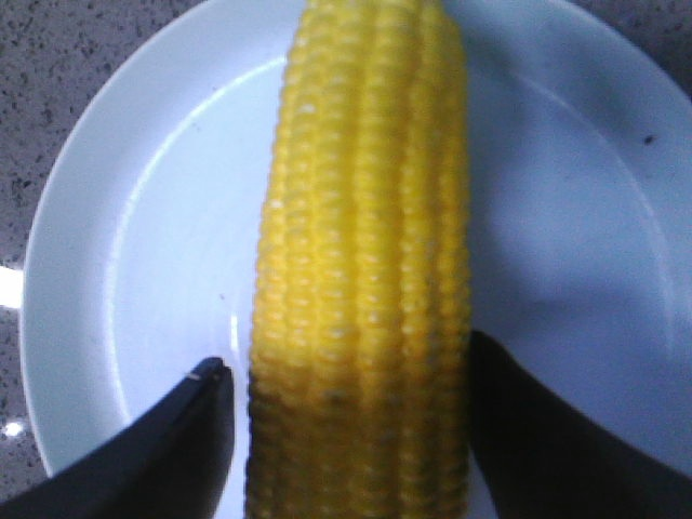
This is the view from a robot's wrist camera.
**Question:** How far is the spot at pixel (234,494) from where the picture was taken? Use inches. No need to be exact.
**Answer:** Roughly 6 in.

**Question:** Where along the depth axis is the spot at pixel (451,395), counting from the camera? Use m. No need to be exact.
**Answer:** Roughly 0.10 m.

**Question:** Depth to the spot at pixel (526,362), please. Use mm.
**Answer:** Roughly 137 mm.

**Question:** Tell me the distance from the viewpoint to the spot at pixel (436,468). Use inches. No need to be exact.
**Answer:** Roughly 4 in.

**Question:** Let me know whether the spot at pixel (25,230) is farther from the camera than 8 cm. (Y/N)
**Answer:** Y.

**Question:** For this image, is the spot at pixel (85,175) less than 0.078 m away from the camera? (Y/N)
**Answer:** N.

